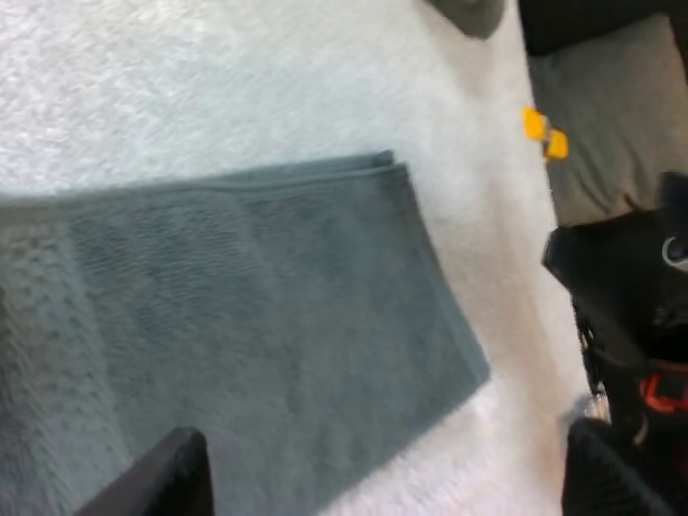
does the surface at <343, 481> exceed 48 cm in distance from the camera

No

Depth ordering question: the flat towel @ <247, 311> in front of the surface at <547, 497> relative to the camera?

Yes

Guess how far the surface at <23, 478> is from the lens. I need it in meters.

Approx. 0.184 m

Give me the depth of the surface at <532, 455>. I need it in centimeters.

Approx. 46.6 cm

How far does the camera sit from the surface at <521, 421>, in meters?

Approx. 0.458 m

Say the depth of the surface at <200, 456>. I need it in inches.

Approx. 3.8 in

